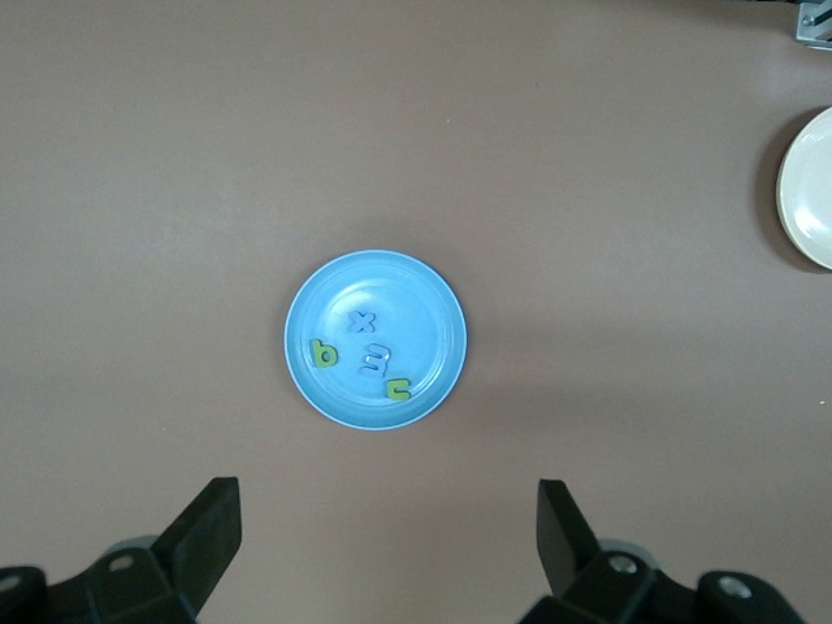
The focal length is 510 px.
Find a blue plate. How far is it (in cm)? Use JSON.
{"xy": [373, 338], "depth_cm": 57.5}
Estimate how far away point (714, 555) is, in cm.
63.3
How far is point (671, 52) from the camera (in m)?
0.581
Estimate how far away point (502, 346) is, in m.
0.592
